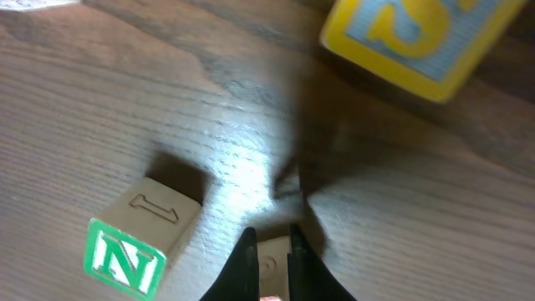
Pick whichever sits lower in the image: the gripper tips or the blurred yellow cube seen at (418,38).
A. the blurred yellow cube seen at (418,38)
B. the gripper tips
B
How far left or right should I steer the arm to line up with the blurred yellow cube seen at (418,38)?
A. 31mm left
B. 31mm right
B
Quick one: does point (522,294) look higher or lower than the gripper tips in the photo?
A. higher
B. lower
B
